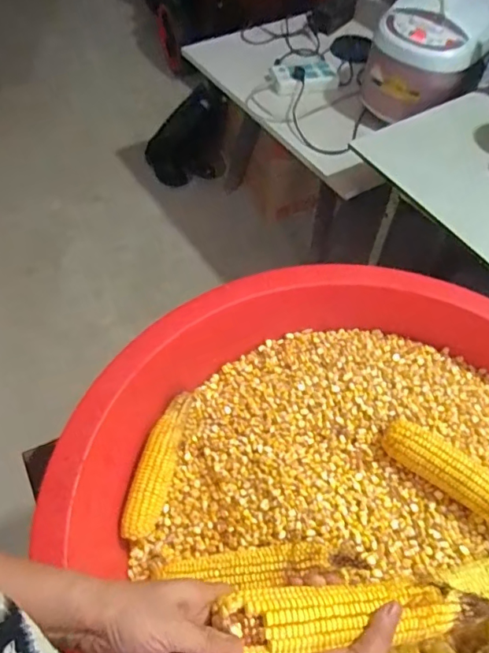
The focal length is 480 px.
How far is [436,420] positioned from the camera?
2.050 ft

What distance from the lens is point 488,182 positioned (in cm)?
109.8

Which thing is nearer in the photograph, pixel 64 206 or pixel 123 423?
pixel 123 423

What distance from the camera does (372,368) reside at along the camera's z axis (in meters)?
0.68

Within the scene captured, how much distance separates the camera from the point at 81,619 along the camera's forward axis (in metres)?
0.31

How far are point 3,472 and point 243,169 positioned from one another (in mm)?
1357

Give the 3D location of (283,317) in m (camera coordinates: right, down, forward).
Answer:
(0.055, -0.009, 0.687)

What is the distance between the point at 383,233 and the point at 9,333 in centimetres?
122.6

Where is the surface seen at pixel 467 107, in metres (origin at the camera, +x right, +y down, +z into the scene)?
(0.509, -0.487, 1.189)

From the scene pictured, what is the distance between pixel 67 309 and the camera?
5.583ft

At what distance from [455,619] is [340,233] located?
1.51 metres

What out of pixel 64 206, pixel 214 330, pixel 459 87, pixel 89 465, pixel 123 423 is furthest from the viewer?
pixel 64 206

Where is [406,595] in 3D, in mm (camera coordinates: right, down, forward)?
(137, 227, 378)

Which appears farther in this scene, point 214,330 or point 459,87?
point 459,87

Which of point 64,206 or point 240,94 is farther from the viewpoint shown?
point 64,206

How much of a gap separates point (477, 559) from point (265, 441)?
285mm

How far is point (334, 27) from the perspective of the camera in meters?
1.74

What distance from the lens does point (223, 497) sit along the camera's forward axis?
0.60 m

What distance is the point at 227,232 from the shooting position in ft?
6.68

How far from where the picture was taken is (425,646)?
489mm

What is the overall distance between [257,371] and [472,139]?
2.730 feet

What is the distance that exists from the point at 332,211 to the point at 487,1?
26.21 inches

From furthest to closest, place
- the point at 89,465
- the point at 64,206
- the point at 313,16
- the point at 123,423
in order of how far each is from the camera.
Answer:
the point at 64,206 > the point at 313,16 > the point at 123,423 > the point at 89,465
